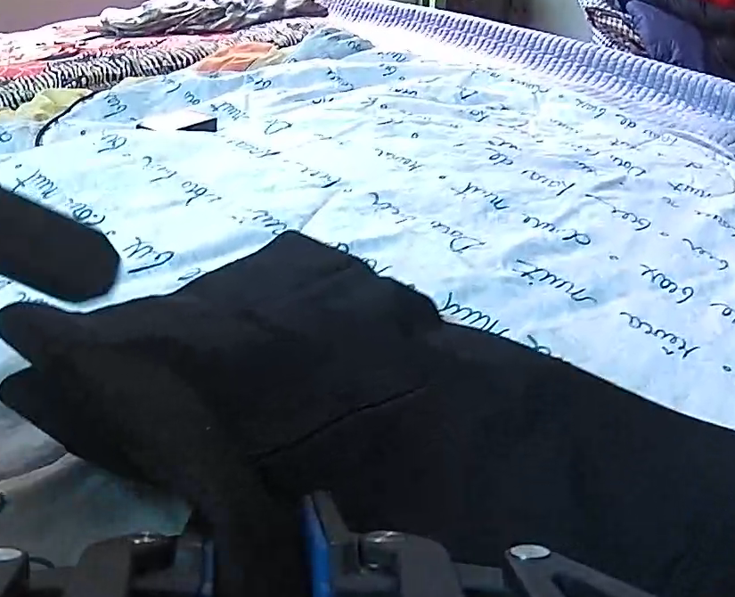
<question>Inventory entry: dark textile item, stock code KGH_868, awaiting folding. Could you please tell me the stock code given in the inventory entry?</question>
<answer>The stock code is KGH_868.</answer>
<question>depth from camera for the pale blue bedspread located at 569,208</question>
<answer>45.6 cm</answer>
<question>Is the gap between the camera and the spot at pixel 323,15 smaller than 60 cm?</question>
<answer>nope</answer>
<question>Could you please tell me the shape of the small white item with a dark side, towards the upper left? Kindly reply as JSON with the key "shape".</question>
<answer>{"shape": "rectangular, like a flat box"}</answer>
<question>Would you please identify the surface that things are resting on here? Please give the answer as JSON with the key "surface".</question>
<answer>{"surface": "a pale blue cloth printed with dark cursive writing, spread out like bedding"}</answer>
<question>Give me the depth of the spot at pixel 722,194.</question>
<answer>53.3 cm</answer>
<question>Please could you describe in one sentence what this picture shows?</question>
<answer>A black piece of fabric, perhaps a garment, lies by a gripper on a pale blue cloth printed with cursive writing, with more colourful fabrics in the background.</answer>
